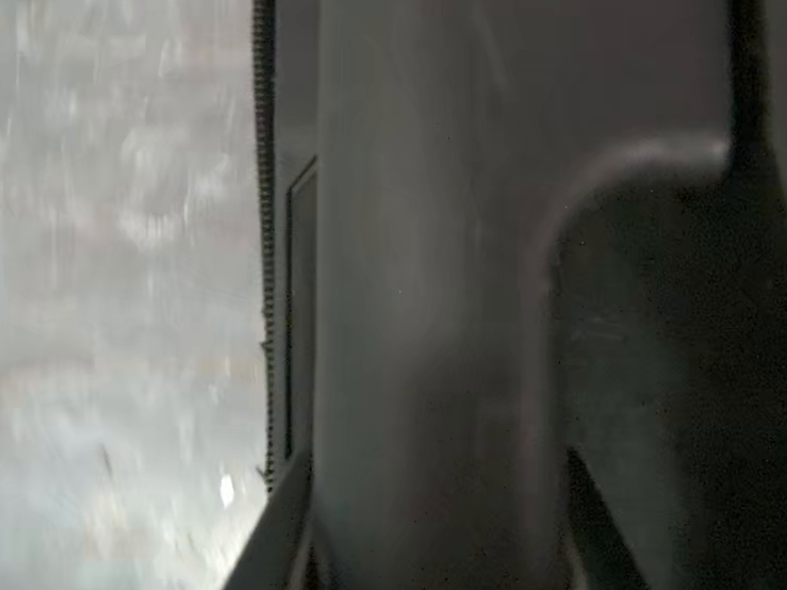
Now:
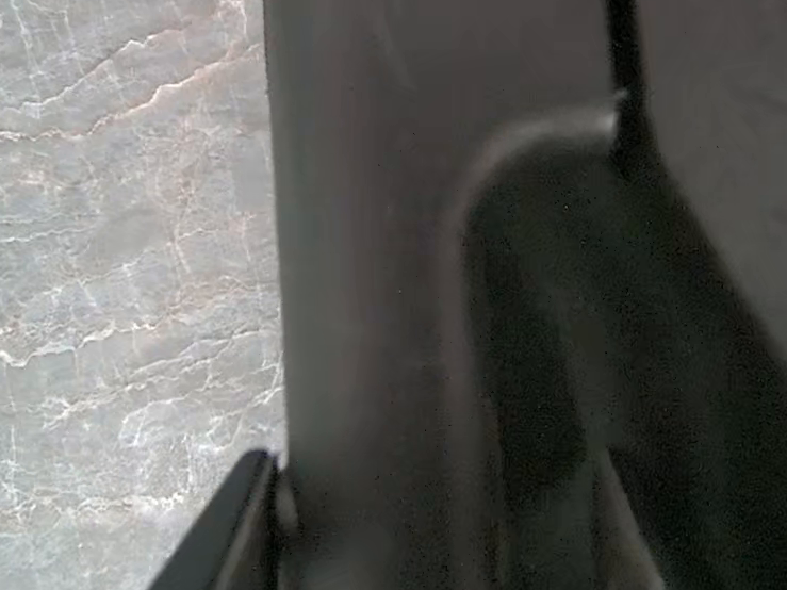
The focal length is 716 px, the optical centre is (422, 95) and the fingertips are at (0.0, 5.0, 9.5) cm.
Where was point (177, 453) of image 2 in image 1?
[178, 183]
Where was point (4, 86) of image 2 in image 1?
out of view
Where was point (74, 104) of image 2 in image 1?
out of view
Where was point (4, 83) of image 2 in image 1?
out of view
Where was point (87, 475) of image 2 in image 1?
[78, 181]
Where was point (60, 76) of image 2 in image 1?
out of view
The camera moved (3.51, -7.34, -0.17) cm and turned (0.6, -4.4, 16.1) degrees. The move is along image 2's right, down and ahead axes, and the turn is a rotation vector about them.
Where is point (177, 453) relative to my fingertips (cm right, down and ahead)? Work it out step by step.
In image 1: (178, 183)
Lens distortion: small, but non-square pixels can throw off triangulation
Depth ≈ 27.1 cm
Right of the camera ≈ -9.3 cm
Down from the camera ≈ 12.7 cm
Offset = (right, down, depth) - fingertips = (-9.3, 12.7, 27.1) - (0.0, 5.0, 9.5) = (-9.3, 7.7, 17.6) cm
If I closed now, would that point be between the fingertips? no
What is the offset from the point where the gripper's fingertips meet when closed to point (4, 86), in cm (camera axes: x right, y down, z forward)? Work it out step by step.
In image 1: out of view, so can't triangulate
Depth ≈ 28.9 cm
Right of the camera = (x - centre x) * depth / focal length = (4 - 422) * 28.9 / 716 = -16.9 cm
Down from the camera = (y - centre y) * depth / focal length = (86 - 95) * 28.9 / 716 = -0.4 cm
Offset = (right, down, depth) - fingertips = (-16.9, -0.4, 28.9) - (0.0, 5.0, 9.5) = (-16.9, -5.4, 19.4) cm
If I closed now, would that point be between the fingertips? no
